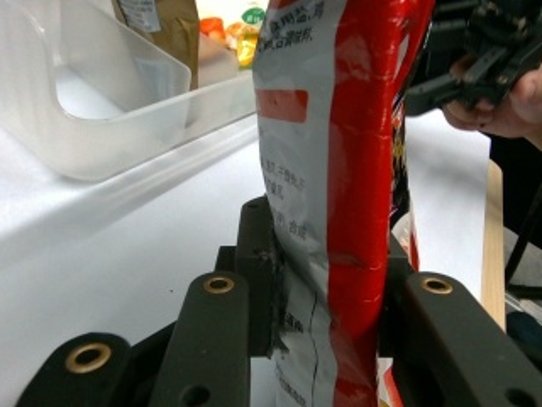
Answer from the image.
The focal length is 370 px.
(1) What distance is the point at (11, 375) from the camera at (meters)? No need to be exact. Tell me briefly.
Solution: The depth of the point at (11, 375) is 0.14 meters.
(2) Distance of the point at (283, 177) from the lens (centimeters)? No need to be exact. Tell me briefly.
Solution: The camera sees the point at (283, 177) at a depth of 8 centimeters.
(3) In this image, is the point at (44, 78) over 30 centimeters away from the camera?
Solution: no
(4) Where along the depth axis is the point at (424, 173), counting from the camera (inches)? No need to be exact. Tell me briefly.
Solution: The camera is separated from the point at (424, 173) by 15 inches.
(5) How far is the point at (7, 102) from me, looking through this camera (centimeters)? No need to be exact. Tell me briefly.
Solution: Looking through the camera, the point at (7, 102) is about 20 centimeters away.
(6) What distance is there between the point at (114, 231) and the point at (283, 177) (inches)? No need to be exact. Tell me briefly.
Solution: The distance separating the point at (114, 231) and the point at (283, 177) is roughly 6 inches.
